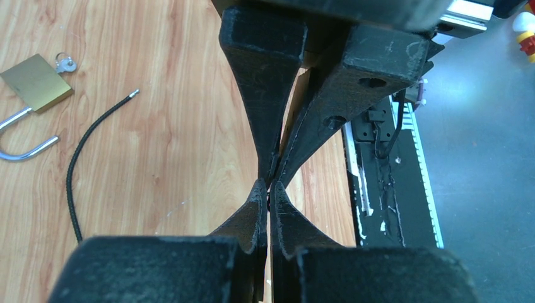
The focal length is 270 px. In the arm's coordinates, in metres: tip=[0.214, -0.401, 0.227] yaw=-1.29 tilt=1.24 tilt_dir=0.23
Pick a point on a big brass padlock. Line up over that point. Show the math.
Big brass padlock: at (35, 82)
Spot straight below the gripper: (246, 224)
Error right in the picture: about -0.272 m
Error up in the picture: about 0.163 m
Picture right, in the arm's axes = (cos(yaw), sin(yaw)) = (cos(-1.29), sin(-1.29)) = (0.277, -0.961)
Picture up, in the arm's axes = (-sin(yaw), cos(yaw)) = (0.961, 0.277)
Move = error right * picture right + error up * picture up = -0.272 * (0.277, -0.961) + 0.163 * (0.961, 0.277) = (0.081, 0.307) m
New position = tip + move = (0.214, -0.401) + (0.081, 0.307) = (0.295, -0.094) m
Distance to move = sqrt(0.081^2 + 0.307^2) = 0.318 m
Lined up already (within 0.02 m)? 0.318 >= 0.02, so no
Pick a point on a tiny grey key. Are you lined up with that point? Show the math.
Tiny grey key: at (65, 63)
Spot straight below the gripper: (246, 224)
Error right in the picture: about -0.250 m
Error up in the picture: about 0.198 m
Picture right, in the arm's axes = (cos(yaw), sin(yaw)) = (cos(-1.29), sin(-1.29)) = (0.277, -0.961)
Picture up, in the arm's axes = (-sin(yaw), cos(yaw)) = (0.961, 0.277)
Move = error right * picture right + error up * picture up = -0.250 * (0.277, -0.961) + 0.198 * (0.961, 0.277) = (0.121, 0.295) m
New position = tip + move = (0.214, -0.401) + (0.121, 0.295) = (0.335, -0.106) m
Distance to move = sqrt(0.121^2 + 0.295^2) = 0.319 m
Lined up (within 0.02 m)? 0.319 >= 0.02, so no
